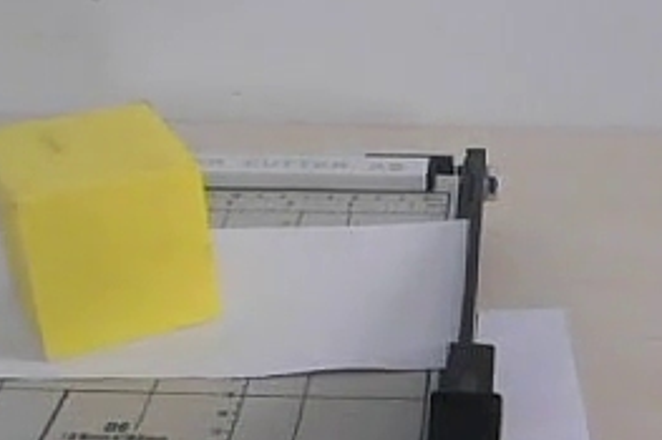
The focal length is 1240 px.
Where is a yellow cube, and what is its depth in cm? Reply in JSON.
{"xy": [101, 209], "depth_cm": 40.0}
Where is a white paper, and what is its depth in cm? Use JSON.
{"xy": [542, 423], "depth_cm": 45.1}
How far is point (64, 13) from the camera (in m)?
0.661
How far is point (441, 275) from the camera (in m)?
0.464
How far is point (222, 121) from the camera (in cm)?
68.8
